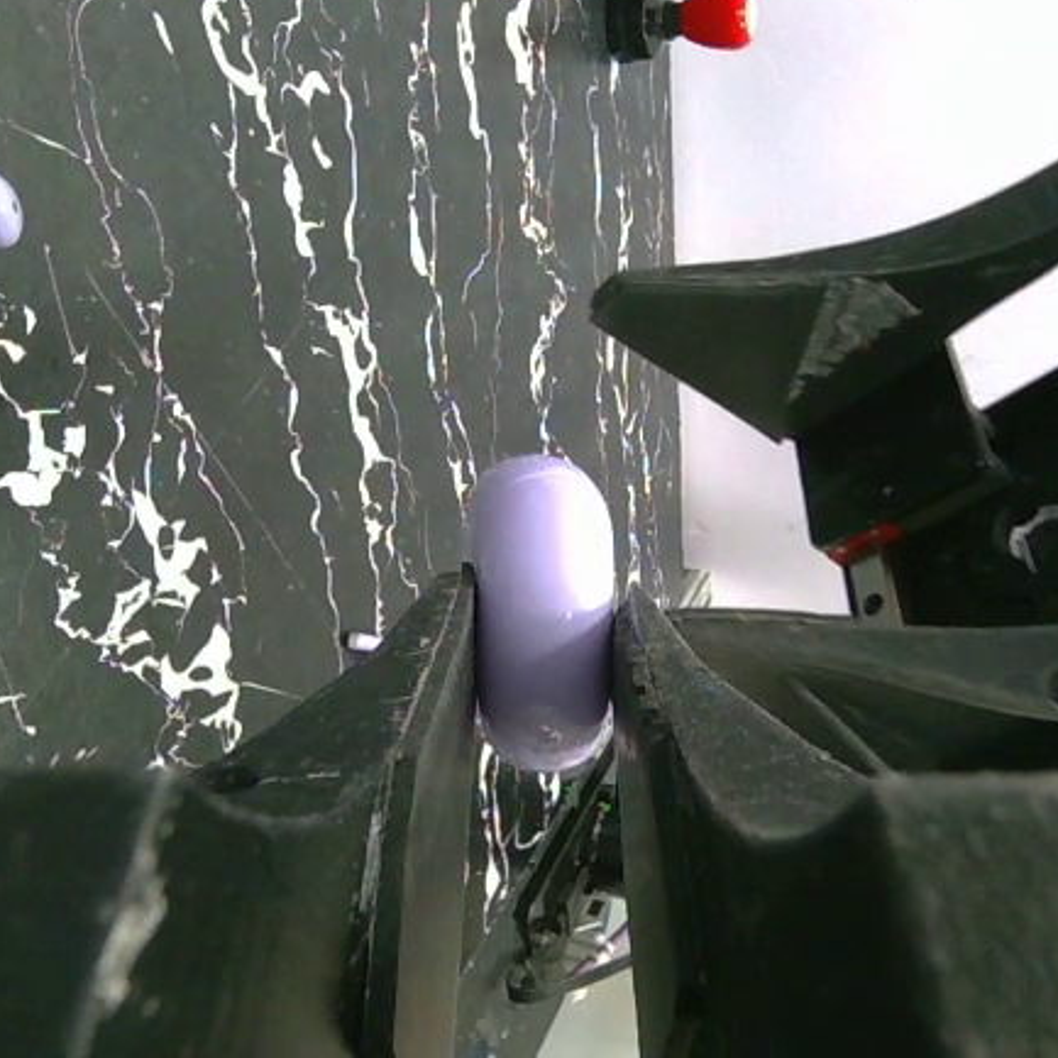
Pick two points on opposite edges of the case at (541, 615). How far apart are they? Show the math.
Actual size ≈ 4.7 cm
Edges: (541, 455), (541, 770)
Size in the image = 770 - 455 = 315 px
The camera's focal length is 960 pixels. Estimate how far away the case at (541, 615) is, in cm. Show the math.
Depth = focal length * actual size / size in the image = 960 * 4.7 / 315 = 14.3 cm
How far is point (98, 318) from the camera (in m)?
0.234
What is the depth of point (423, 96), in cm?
36.3
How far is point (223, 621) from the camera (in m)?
0.285
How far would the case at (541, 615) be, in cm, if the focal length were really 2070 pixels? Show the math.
Depth = focal length * actual size / size in the image = 2070 * 4.7 / 315 = 30.9 cm
